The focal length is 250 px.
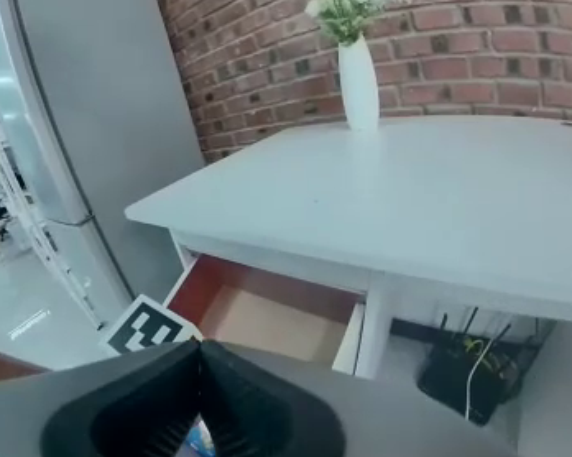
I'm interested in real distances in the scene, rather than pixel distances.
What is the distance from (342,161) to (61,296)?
2187mm

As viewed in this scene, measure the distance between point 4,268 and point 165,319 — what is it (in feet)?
12.132

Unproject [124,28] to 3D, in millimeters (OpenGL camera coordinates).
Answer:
(-447, 631, -528)

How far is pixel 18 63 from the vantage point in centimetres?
28.7

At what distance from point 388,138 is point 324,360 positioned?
1.260 ft

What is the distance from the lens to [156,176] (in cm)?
72.3

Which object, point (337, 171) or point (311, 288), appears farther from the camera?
point (311, 288)

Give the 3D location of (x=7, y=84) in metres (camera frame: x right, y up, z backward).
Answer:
(-0.688, 0.395, -0.325)

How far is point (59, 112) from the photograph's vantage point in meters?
0.412

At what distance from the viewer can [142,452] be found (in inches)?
2.19

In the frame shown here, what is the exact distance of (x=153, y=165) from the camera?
0.704m

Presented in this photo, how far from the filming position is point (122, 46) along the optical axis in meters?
0.537

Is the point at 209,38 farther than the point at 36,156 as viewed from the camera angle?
Yes

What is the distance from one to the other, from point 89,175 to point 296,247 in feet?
2.044

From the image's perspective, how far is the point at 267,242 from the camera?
0.209 metres

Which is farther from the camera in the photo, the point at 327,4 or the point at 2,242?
the point at 2,242

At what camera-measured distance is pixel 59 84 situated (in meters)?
0.397
